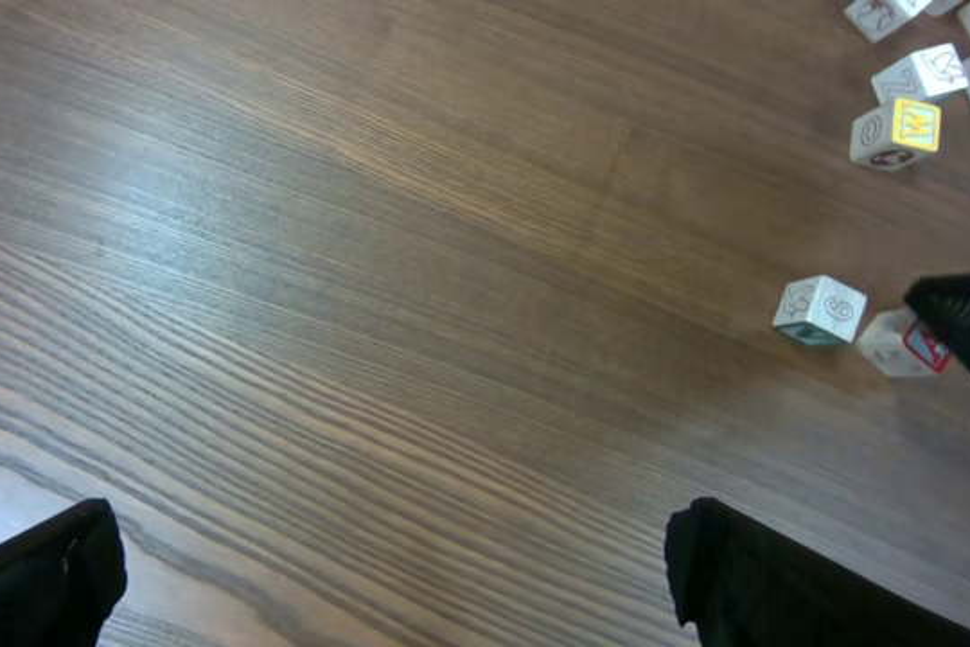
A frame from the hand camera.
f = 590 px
Input: Compute the x-y correction (tool frame, no approach) needed to point the gripper at the yellow block. (Unit: centimeters)
Output: right: 30.9 cm / up: 3.2 cm
Input: I'm aiming for the cube at column 823, row 304: left or right from here?
Output: right
Input: how far in front of the tool tip is the cube at column 823, row 304, along the approach
(Unit: centimeters)
Output: 22.9 cm
